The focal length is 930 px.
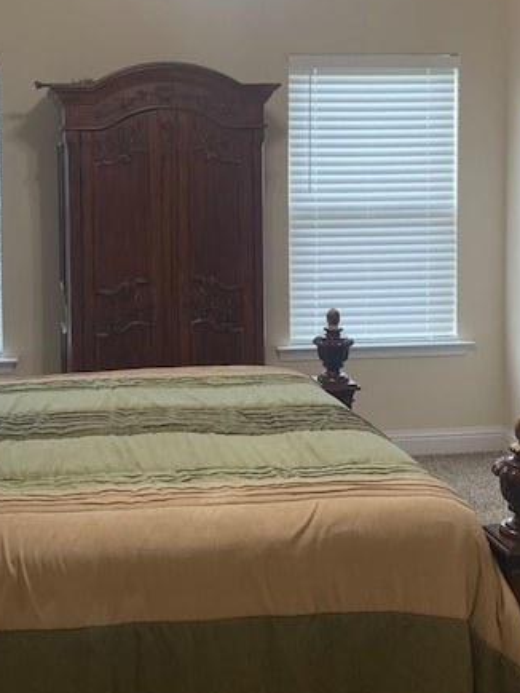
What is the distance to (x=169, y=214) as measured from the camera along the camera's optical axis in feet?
13.6

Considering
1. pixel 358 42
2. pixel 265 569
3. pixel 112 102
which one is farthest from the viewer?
pixel 358 42

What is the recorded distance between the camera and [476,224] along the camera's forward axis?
5072mm

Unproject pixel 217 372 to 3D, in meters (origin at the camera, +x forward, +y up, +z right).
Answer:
(3.40, -0.09, -0.16)

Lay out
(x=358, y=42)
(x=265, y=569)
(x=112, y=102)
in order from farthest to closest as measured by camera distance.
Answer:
1. (x=358, y=42)
2. (x=112, y=102)
3. (x=265, y=569)

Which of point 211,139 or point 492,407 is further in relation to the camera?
point 492,407

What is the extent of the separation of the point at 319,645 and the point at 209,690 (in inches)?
9.7

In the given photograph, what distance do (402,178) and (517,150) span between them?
0.60 m

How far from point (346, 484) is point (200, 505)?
1.19ft

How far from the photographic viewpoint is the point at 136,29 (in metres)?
4.46

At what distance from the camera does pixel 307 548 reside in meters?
2.09

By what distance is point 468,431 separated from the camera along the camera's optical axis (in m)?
5.22

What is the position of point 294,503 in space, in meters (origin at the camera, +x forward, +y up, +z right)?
(2.18, -0.35, 0.07)

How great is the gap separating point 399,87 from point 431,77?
7.2 inches

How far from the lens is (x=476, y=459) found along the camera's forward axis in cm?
510

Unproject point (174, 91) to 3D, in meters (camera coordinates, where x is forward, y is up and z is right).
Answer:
(4.07, 1.14, -0.38)

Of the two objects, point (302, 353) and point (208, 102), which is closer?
point (208, 102)

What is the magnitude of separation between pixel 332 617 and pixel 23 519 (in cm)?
69

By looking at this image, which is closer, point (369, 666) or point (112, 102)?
point (369, 666)

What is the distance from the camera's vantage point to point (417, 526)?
2149 mm

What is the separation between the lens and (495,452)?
524 cm

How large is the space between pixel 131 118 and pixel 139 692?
269 centimetres

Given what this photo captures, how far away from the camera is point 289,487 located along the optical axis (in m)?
2.26
